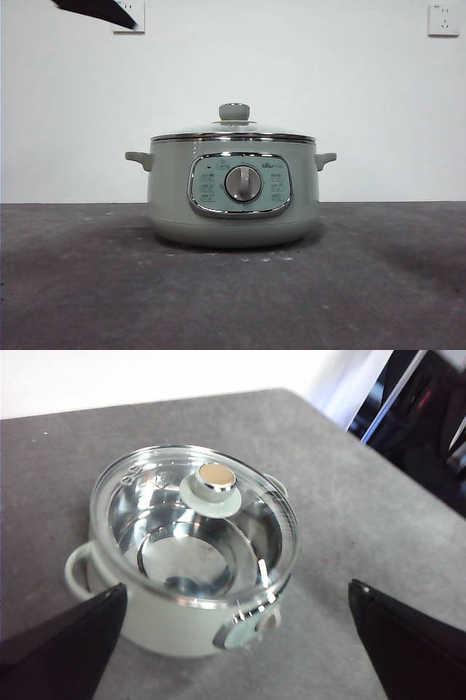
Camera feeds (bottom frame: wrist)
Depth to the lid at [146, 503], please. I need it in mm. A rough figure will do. Looks like 427 mm.
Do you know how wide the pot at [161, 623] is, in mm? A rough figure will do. roughly 218 mm
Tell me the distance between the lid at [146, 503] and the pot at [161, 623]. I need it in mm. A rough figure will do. Straight line: 165 mm.
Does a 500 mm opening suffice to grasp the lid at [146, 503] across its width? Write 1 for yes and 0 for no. 1
